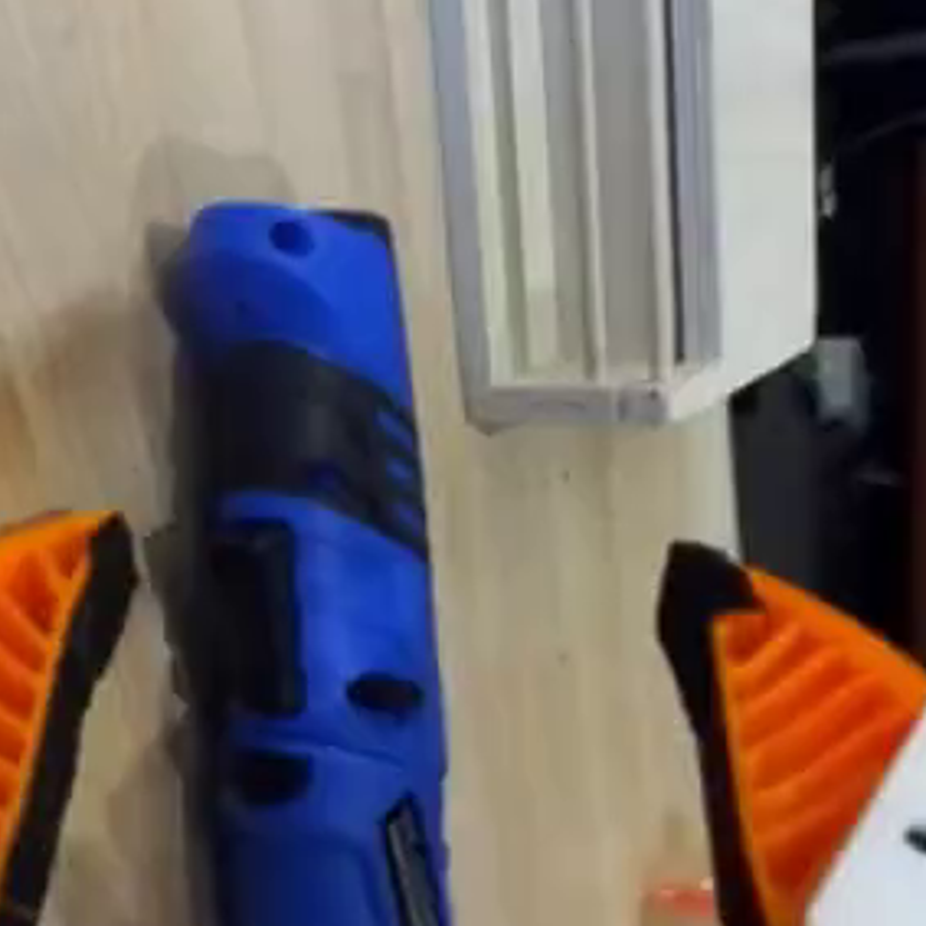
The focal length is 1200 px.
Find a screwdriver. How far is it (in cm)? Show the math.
Location: (302, 626)
Edges: (218, 667), (433, 649)
Size in pixels = sqrt((433 - 218)^2 + (667 - 649)^2) = 216 px
Physical size ≈ 4.0 cm
Distance = focal length * physical size / size in pixels = 1200 * 4.0 / 216 = 22.2 cm
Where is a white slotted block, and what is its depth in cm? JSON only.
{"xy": [574, 165], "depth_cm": 28.8}
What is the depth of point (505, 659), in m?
0.325
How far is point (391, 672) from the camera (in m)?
0.217
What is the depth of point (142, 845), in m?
0.224
